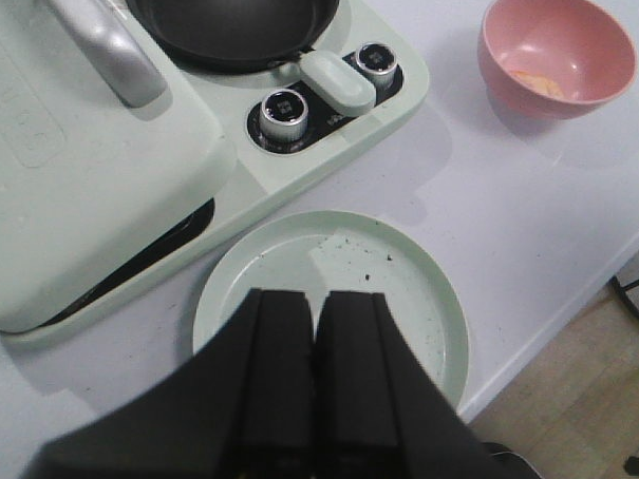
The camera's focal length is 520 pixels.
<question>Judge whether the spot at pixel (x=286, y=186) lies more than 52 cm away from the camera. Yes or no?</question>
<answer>No.</answer>
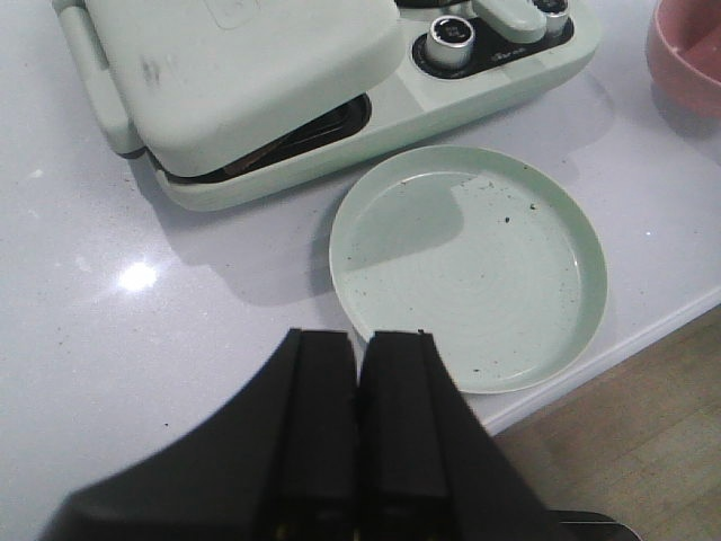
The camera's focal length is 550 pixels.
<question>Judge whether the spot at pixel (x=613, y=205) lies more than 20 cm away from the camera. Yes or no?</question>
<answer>Yes.</answer>
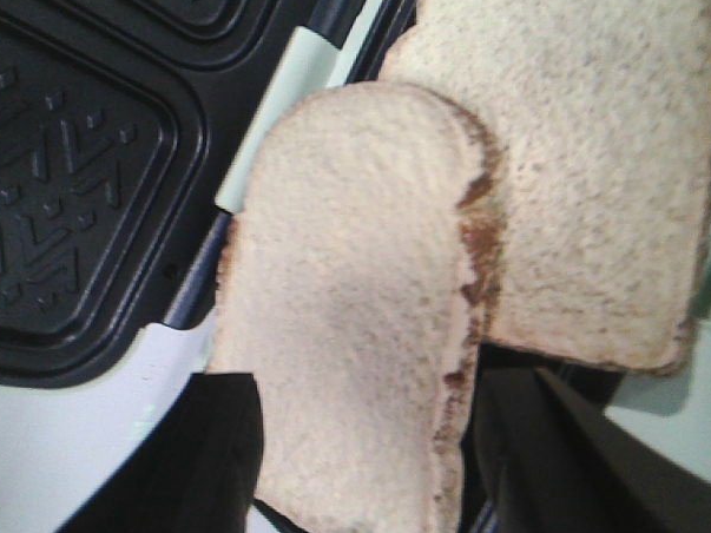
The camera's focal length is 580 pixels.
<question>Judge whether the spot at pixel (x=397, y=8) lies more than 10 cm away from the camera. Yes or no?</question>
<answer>Yes.</answer>
